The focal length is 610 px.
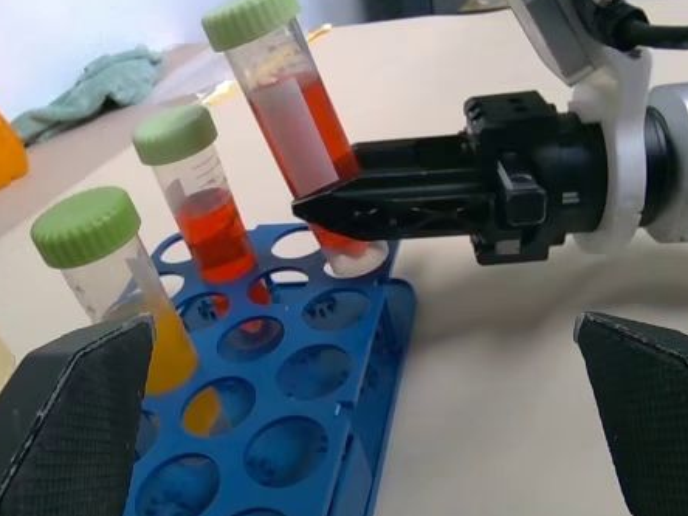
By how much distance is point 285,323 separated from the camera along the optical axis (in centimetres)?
24.0

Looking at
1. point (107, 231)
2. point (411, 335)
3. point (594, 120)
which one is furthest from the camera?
point (411, 335)

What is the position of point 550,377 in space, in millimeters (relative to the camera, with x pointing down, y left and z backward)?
(46, -80, -240)

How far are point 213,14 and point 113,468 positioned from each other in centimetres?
17.5

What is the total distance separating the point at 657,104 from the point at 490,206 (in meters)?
0.074

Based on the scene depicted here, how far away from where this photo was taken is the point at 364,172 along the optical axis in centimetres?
24.4

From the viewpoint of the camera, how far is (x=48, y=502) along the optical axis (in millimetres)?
63

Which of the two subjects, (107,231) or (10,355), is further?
(107,231)

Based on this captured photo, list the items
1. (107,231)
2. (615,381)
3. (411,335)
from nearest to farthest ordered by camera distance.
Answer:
(615,381)
(107,231)
(411,335)

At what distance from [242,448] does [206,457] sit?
0.013 m

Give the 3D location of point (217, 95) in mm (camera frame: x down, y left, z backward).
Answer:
(-182, 141, -686)

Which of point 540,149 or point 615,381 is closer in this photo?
point 615,381

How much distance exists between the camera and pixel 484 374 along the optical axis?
251 millimetres

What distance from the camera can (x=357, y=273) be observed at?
0.849 ft

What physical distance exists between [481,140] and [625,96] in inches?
1.90

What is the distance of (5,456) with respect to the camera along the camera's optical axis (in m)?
0.059

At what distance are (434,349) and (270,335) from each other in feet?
0.243

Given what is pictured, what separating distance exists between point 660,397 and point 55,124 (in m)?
0.750

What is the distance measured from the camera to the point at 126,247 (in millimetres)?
197

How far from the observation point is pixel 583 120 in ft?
0.760

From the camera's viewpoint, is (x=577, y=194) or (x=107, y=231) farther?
(x=577, y=194)

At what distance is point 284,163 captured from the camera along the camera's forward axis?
238 mm

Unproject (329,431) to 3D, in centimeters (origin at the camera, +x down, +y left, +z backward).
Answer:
(5.4, 0.4, -18.9)
